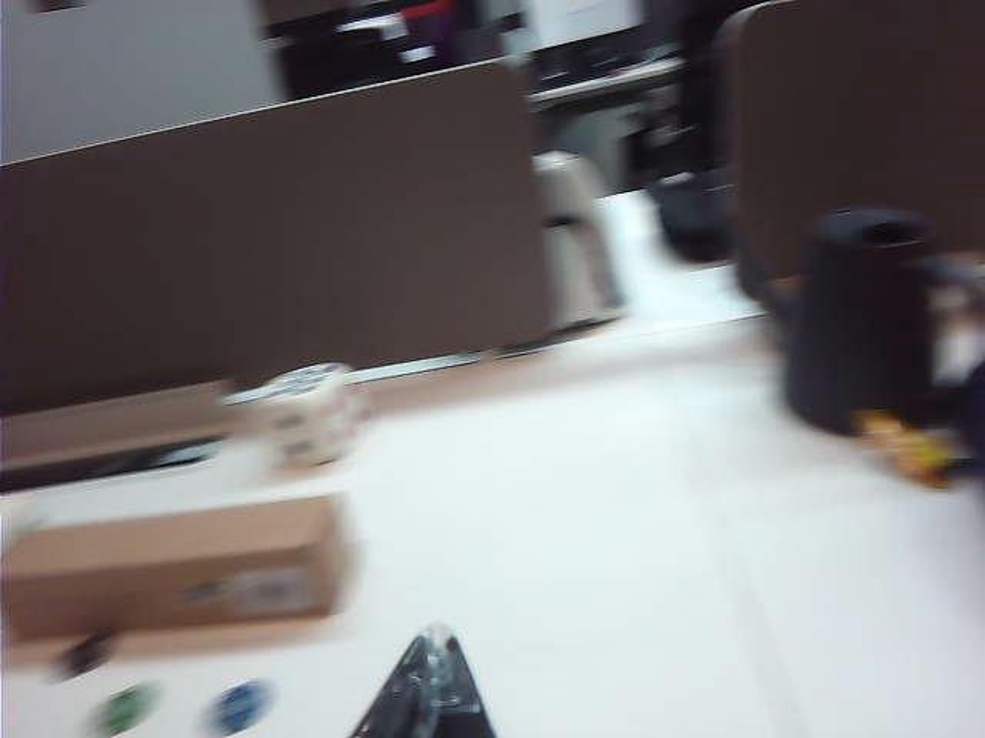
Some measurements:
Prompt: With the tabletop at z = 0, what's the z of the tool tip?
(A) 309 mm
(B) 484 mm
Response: A

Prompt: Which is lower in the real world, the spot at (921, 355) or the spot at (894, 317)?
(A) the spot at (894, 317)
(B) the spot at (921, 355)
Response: B

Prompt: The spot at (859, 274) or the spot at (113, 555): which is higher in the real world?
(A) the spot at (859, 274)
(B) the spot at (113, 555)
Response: A

